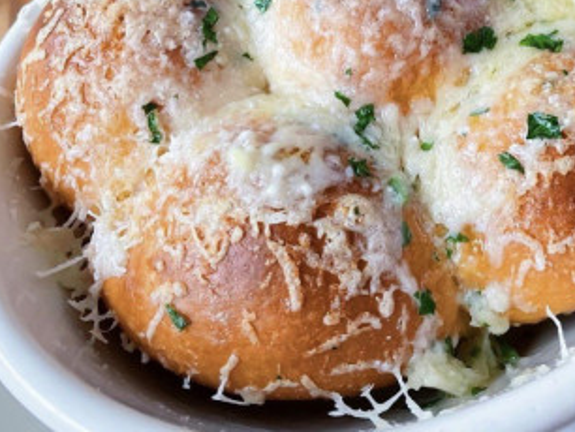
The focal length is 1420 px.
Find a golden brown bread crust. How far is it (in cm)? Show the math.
Pixel: (280, 267)
Opposite edges: (134, 230), (457, 308)
Size in pixels = √((457 - 134)² + (308 - 230)²) = 332 px
Real size ≈ 6.6 cm
Distance from the camera = focal length · real size / size in pixels = 1420 · 6.6 / 332 = 28.2 cm
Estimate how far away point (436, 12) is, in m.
0.308
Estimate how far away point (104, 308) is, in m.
0.301
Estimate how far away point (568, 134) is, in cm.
29.1
